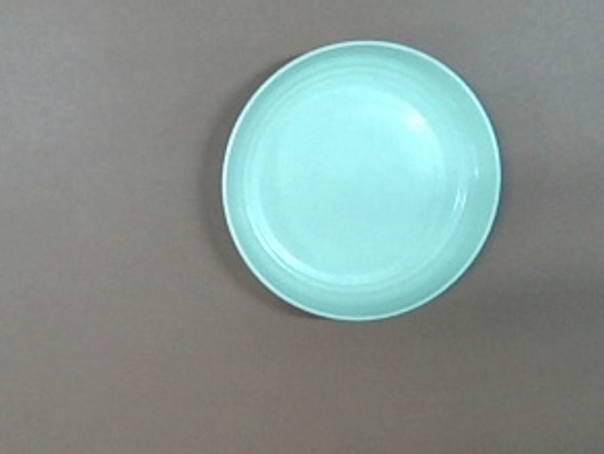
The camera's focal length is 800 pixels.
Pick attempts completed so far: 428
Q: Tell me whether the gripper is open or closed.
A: The gripper isn't visible in the photo, so I can't tell.
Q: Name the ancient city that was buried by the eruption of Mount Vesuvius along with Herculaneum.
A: Pompeii
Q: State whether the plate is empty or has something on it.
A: empty
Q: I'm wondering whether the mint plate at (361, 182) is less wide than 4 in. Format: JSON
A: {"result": false}
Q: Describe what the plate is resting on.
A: a plain grey-brown surface
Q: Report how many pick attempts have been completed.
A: So far, 428 pick attempts have been completed.
